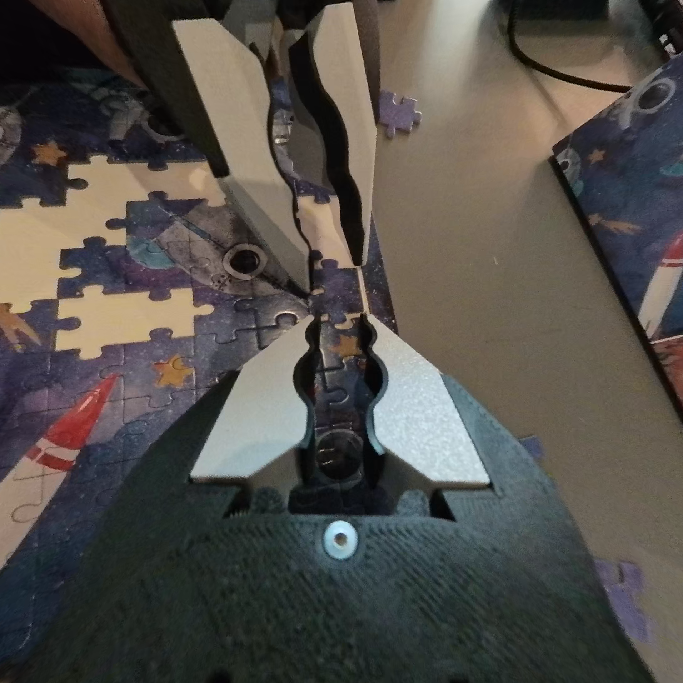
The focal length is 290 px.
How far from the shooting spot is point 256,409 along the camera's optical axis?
3.16 inches

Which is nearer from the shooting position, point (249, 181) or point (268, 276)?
point (249, 181)

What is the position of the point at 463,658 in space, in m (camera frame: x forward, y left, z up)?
(0.038, -0.016, -0.042)

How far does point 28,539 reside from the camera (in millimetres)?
116

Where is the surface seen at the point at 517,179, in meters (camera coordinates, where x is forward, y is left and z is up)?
(0.204, -0.124, 0.115)

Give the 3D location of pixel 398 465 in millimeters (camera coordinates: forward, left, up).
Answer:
(67, -13, -29)

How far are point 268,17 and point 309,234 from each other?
0.086 m

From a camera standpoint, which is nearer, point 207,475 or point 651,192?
point 207,475

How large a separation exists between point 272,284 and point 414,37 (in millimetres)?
238

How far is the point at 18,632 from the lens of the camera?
4.29 inches

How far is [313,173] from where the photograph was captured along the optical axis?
159 millimetres

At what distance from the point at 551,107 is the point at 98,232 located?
329mm

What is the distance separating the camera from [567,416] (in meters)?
0.163

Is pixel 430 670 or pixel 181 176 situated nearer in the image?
pixel 430 670

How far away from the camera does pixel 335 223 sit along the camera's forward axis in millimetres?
175

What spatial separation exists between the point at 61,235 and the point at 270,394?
0.157 meters

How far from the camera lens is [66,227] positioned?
0.496ft

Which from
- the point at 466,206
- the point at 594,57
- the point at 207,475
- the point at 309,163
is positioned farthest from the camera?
the point at 594,57

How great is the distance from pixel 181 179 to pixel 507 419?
23.0cm

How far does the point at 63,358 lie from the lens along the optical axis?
0.135 m

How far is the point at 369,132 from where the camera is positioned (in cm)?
13.1

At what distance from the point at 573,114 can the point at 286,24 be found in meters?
0.241

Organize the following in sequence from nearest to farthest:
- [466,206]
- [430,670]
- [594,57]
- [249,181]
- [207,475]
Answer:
[430,670]
[207,475]
[249,181]
[466,206]
[594,57]
